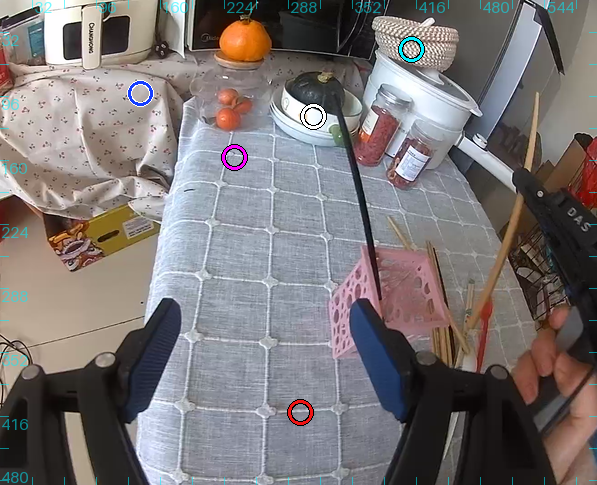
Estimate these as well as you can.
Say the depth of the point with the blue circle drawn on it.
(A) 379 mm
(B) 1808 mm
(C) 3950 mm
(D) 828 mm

(A)

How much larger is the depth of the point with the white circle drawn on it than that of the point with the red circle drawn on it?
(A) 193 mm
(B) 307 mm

(A)

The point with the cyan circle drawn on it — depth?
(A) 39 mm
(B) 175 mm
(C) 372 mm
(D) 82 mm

(C)

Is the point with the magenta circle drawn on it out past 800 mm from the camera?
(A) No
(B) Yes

(A)

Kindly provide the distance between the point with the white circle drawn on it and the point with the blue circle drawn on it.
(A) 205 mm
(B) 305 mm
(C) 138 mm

(B)

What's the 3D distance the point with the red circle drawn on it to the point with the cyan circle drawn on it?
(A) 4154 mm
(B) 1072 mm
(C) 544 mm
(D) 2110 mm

(C)

